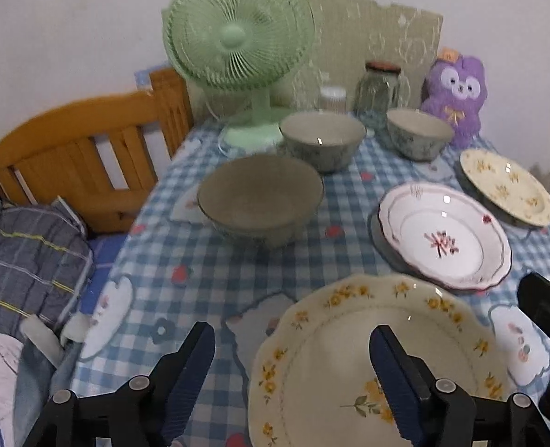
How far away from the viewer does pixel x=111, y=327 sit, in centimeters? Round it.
25 cm
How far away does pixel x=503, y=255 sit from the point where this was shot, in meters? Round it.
0.25 m
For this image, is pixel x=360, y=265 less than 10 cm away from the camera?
Nope
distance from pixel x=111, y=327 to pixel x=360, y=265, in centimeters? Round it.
27 cm
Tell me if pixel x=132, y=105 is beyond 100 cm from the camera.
Nope
